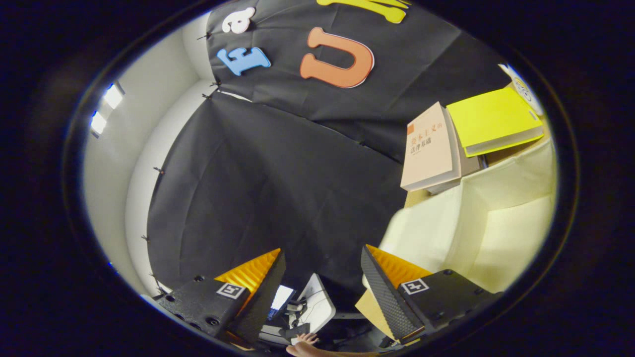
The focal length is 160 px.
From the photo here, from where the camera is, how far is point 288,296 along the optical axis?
615 mm

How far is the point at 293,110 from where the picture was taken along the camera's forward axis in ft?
2.41

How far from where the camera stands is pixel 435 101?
14.38 inches

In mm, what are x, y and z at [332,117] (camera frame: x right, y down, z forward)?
(48, -345, 677)

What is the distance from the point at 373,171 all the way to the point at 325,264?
2.055ft

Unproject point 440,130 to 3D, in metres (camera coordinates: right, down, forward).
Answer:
(0.299, -0.150, 0.297)

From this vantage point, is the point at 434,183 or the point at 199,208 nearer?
the point at 434,183

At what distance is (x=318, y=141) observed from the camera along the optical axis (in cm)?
77.5

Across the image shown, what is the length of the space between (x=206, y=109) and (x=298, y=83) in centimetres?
63.6

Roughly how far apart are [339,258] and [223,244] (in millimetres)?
623

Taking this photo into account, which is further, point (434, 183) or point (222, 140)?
point (222, 140)

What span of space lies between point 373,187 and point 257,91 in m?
0.85

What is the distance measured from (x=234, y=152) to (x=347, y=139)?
595 millimetres

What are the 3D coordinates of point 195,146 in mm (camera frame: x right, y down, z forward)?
(-715, -238, 665)

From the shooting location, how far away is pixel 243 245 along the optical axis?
0.68 meters

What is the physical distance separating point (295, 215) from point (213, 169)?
51.7 cm

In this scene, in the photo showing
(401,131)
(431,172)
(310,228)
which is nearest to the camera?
(431,172)

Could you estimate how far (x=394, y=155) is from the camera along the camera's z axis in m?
0.73

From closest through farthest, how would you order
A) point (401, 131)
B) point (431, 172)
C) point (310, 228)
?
point (431, 172) < point (401, 131) < point (310, 228)

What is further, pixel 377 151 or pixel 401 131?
pixel 377 151

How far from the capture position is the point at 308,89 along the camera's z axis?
22.99 inches

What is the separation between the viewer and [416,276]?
0.07 meters

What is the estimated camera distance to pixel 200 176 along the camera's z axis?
658mm
